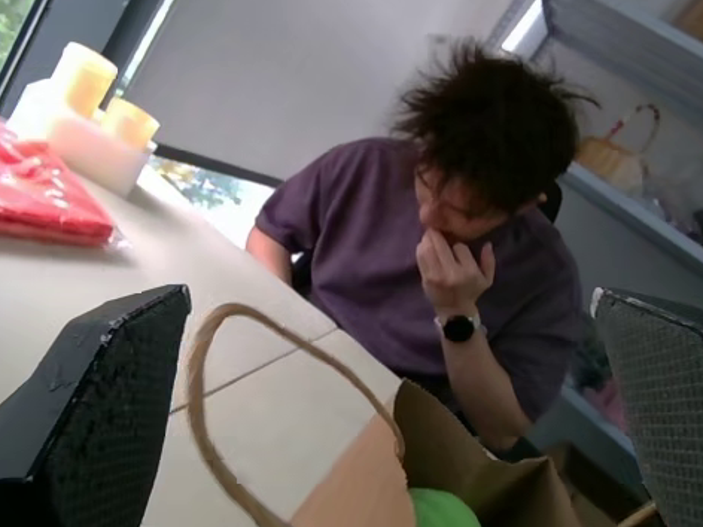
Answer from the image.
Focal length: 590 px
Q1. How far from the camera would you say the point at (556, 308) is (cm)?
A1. It's roughly 94.6 centimetres from the lens.

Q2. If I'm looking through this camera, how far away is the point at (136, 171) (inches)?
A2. Close to 26.3 inches.

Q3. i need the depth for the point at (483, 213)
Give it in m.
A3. It's 0.812 metres away.

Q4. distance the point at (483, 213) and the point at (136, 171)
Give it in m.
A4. It comes to 0.453 metres.

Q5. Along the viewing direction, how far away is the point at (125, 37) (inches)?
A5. That's 37.2 inches.

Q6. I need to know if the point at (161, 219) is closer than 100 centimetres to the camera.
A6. yes

